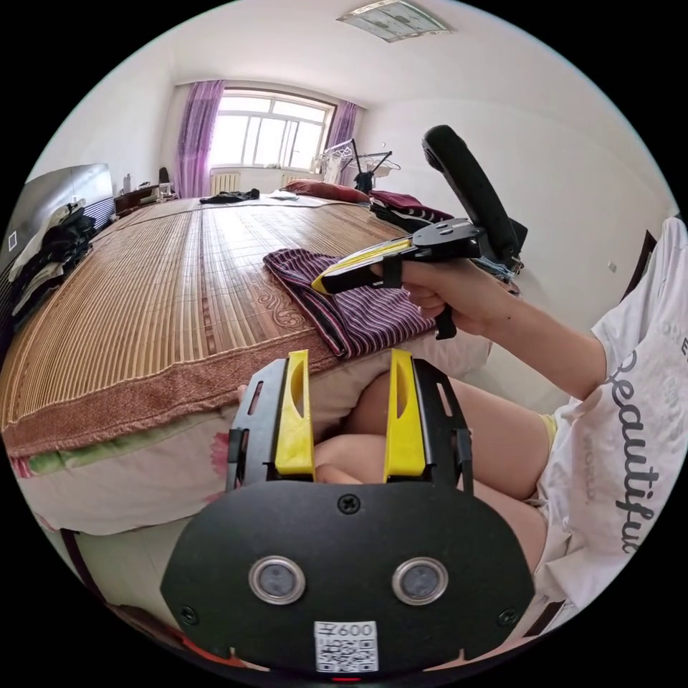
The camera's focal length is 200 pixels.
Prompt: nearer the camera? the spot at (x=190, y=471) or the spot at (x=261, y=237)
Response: The spot at (x=190, y=471).

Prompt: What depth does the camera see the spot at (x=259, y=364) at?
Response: 23.6 cm.

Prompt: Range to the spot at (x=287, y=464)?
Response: 6.4 cm.

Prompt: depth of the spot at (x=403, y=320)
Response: 31.1 cm.

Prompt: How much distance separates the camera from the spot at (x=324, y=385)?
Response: 24.5 cm.

